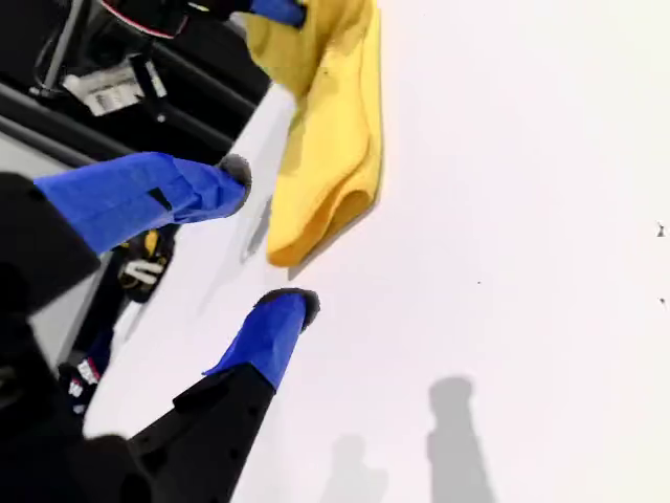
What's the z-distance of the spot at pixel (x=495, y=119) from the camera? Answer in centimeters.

23.0 centimeters

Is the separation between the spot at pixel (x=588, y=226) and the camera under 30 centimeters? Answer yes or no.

yes

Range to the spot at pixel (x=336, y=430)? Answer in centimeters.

23.0 centimeters

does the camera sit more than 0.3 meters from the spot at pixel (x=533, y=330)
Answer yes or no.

no

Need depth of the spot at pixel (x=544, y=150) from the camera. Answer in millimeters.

195 millimeters

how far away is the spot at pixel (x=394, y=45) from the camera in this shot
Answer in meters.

0.376 meters

